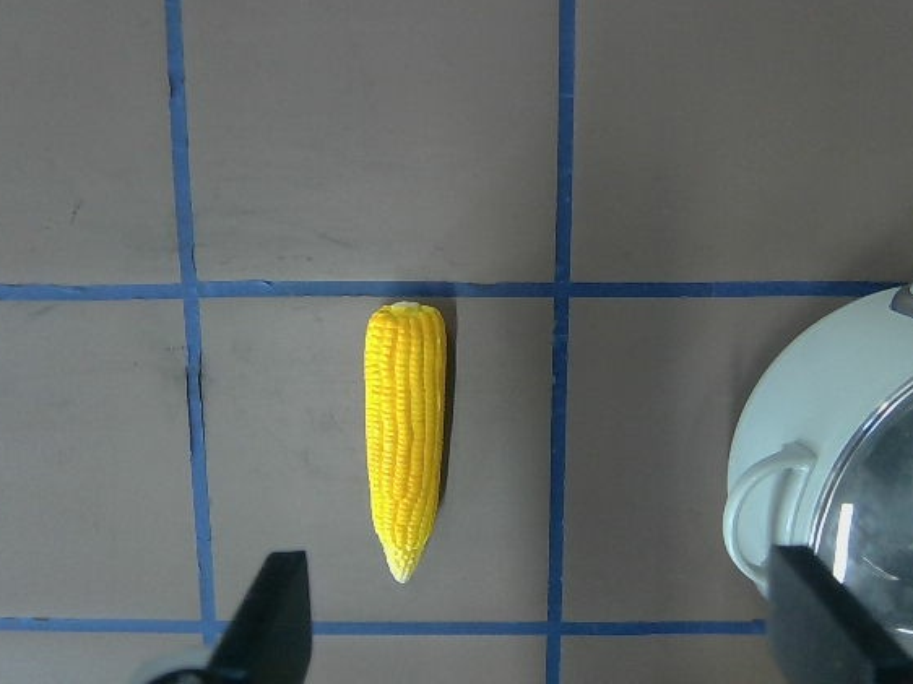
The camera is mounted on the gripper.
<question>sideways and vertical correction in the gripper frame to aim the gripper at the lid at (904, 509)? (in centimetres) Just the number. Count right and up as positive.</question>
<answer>(24.6, -10.1)</answer>
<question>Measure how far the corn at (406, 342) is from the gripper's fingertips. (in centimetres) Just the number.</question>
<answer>28.8</answer>
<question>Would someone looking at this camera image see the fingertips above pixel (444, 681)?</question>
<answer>yes</answer>
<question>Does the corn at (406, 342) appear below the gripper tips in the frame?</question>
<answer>no</answer>
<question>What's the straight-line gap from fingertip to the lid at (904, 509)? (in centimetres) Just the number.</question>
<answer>38.6</answer>
